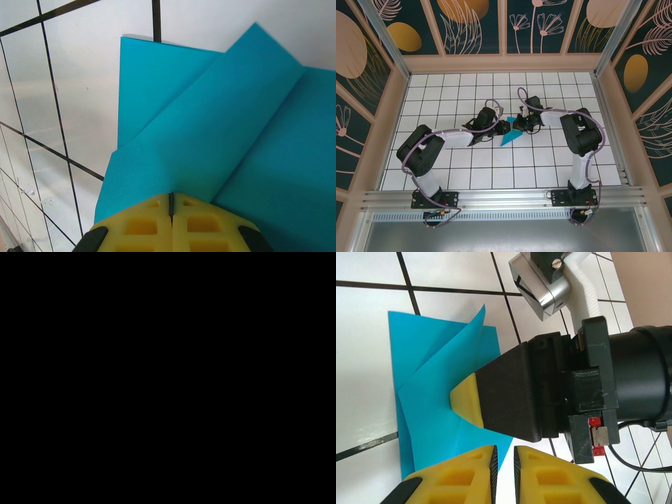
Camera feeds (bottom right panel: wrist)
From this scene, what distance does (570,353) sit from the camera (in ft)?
0.40

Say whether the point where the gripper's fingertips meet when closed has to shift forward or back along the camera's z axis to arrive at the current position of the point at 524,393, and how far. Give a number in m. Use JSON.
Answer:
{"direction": "forward", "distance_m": 0.025}

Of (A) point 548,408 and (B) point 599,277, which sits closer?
(A) point 548,408

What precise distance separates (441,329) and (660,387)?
0.15 meters

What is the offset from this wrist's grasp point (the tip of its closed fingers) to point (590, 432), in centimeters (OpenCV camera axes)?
(4.0, -0.9, 0.4)

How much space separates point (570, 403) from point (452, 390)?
84 mm

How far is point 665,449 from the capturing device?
453 millimetres

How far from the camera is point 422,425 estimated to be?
0.14 meters

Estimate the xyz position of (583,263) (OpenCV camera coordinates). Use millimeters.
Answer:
(145, -209, 372)

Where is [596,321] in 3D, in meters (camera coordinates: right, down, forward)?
(0.042, -0.026, 0.094)

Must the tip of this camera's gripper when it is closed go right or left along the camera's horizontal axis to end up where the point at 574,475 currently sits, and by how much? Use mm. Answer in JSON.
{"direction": "right", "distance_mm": 21}

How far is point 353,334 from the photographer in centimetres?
12.6

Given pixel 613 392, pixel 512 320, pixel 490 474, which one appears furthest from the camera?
pixel 512 320

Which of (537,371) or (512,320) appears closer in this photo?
(537,371)

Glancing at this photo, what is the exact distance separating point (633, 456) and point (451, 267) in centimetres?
38.4

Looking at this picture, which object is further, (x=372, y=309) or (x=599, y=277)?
(x=599, y=277)

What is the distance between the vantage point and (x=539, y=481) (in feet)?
0.21

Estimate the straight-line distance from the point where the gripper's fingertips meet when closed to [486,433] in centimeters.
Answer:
8.2

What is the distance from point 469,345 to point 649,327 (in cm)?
12.6

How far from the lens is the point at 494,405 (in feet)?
0.41

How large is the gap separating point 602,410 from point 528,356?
4.8cm

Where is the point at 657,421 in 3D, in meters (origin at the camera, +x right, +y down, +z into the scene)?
(0.088, 0.024, 0.118)

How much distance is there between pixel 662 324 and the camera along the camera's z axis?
49.1 cm

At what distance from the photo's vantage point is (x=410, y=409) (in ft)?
0.45

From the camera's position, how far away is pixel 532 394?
11.9cm

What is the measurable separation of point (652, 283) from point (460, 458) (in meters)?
0.61

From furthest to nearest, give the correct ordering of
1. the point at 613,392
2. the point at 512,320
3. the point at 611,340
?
the point at 512,320 → the point at 611,340 → the point at 613,392
